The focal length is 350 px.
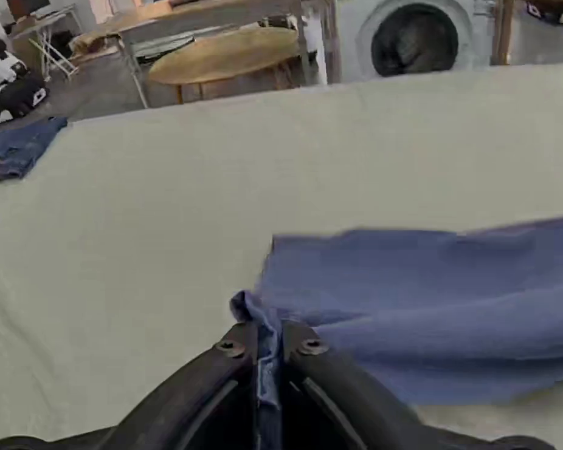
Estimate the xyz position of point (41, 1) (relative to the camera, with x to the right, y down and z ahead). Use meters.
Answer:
(-3.427, -3.055, 3.381)

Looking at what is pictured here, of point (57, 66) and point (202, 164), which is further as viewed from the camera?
point (57, 66)

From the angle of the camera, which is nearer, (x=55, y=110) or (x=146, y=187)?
(x=146, y=187)

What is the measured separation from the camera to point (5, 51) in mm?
2303

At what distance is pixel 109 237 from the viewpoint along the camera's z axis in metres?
0.449

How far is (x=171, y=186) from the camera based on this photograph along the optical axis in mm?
522

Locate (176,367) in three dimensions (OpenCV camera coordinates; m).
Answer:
(-0.098, 0.140, 0.308)

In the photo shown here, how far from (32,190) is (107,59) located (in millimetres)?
3964

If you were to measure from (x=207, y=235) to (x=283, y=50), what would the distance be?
1169 mm

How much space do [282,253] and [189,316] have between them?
0.122m

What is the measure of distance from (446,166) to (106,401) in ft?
1.699

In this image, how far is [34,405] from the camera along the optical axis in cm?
27.2

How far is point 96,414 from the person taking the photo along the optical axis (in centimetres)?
27.2

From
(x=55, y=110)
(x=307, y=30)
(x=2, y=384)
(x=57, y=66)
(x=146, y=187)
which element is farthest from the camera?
(x=57, y=66)

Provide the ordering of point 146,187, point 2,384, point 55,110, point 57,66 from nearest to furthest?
point 2,384 < point 146,187 < point 55,110 < point 57,66

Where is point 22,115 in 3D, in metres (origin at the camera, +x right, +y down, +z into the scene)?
(-2.452, -0.954, 2.553)

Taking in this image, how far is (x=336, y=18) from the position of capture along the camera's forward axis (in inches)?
38.93

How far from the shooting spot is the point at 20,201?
53.9 centimetres

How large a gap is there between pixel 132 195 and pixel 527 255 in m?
0.549

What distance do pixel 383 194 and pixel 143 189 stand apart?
1.203 ft

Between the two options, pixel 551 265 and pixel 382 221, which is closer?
pixel 551 265

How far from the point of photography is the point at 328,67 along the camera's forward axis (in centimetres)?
121.1

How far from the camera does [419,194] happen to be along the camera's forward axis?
438 mm
